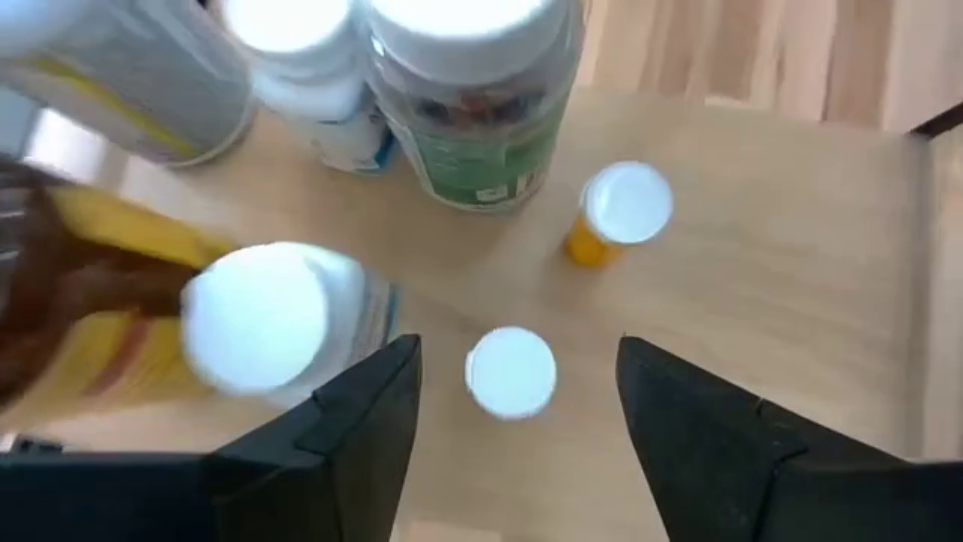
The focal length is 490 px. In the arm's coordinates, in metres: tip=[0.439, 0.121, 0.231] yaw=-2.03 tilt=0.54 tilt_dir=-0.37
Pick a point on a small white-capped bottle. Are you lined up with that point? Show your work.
Small white-capped bottle: pixel (509, 375)
Spot straight below the gripper: (525, 362)
Offset right in the picture ≈ -0.005 m
Offset up in the picture ≈ -0.004 m
Picture right, in the arm's axes = (cos(yaw), sin(yaw)) = (cos(-2.03), sin(-2.03)) = (-0.443, -0.896)
Picture up, in the arm's axes = (-sin(yaw), cos(yaw)) = (0.896, -0.443)
Move = offset right × picture right + offset up × picture up = -0.005 × (-0.443, -0.896) + (-0.004) × (0.896, -0.443) = (-0.001, 0.006) m
Goal = tip + move = (0.439, 0.121) + (-0.001, 0.006) = (0.438, 0.127) m
Distance to move = √((-0.001)² + 0.006²) = 0.006 m
Lined up (within 0.02 m)? 0.006 < 0.02, so yes
